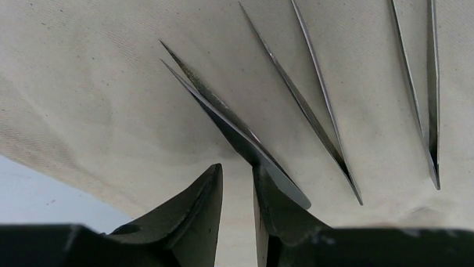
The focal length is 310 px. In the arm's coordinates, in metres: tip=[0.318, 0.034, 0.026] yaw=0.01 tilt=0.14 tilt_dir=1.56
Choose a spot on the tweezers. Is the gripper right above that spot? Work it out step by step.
Tweezers: pixel (430, 138)
Going straight down, the gripper lands at: (239, 156)
Offset right in the image ≈ 0.091 m
Offset up in the image ≈ 0.014 m
Image right, in the arm's axes = (cos(yaw), sin(yaw)) = (cos(0.01), sin(0.01)) = (1.000, 0.010)
Image up, in the arm's axes = (-sin(yaw), cos(yaw)) = (-0.010, 1.000)
Move = offset right · image right + offset up · image up = 0.091 · (1.000, 0.010) + 0.014 · (-0.010, 1.000) = (0.091, 0.015) m
Goal = tip + move = (0.318, 0.034) + (0.091, 0.015) = (0.409, 0.049) m
Distance to move = √(0.091² + 0.015²) = 0.092 m
Lined up (within 0.02 m)? 0.092 ≥ 0.02, so no
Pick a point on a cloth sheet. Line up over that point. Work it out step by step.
Cloth sheet: pixel (96, 116)
Going straight down, the gripper lands at: (239, 156)
Offset right in the image ≈ -0.064 m
Offset up in the image ≈ 0.028 m
Image right, in the arm's axes = (cos(yaw), sin(yaw)) = (cos(0.01), sin(0.01)) = (1.000, 0.010)
Image up, in the arm's axes = (-sin(yaw), cos(yaw)) = (-0.010, 1.000)
Move = offset right · image right + offset up · image up = -0.064 · (1.000, 0.010) + 0.028 · (-0.010, 1.000) = (-0.064, 0.027) m
Goal = tip + move = (0.318, 0.034) + (-0.064, 0.027) = (0.254, 0.061) m
Distance to move = √((-0.064)² + 0.027²) = 0.069 m
Lined up before moving (within 0.02 m)? 0.069 ≥ 0.02, so no
